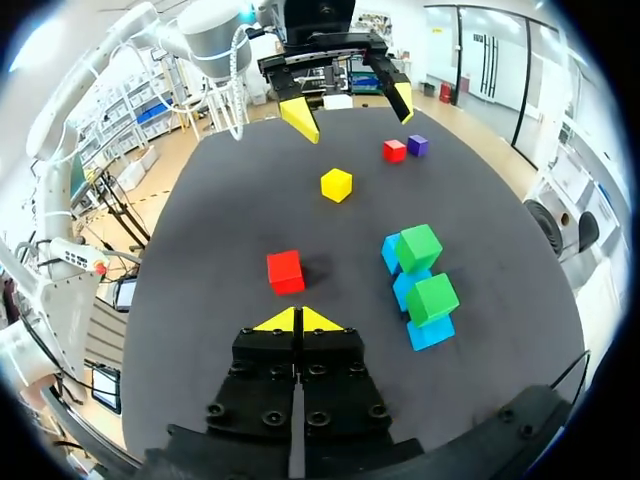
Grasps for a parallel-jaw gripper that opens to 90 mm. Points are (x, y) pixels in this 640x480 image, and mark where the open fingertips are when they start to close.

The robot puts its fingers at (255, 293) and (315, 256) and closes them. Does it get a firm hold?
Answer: Yes

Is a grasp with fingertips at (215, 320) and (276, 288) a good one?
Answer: No

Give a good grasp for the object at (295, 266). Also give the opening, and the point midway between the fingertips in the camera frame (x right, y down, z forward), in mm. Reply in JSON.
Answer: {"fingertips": [[263, 281], [313, 272]], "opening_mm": 52, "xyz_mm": [-18, 45, 210]}

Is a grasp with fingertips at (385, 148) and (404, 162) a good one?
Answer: Yes

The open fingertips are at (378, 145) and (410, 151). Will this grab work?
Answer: No

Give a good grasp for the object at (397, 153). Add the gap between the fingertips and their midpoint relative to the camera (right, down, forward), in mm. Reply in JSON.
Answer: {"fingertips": [[376, 151], [410, 158]], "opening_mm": 62, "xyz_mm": [156, -139, 337]}

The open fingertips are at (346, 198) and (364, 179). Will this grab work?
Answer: No

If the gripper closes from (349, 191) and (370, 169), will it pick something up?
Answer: No

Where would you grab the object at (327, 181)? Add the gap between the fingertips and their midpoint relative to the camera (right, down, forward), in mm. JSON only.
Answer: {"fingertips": [[312, 183], [358, 198]], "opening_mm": 72, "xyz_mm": [40, -58, 287]}

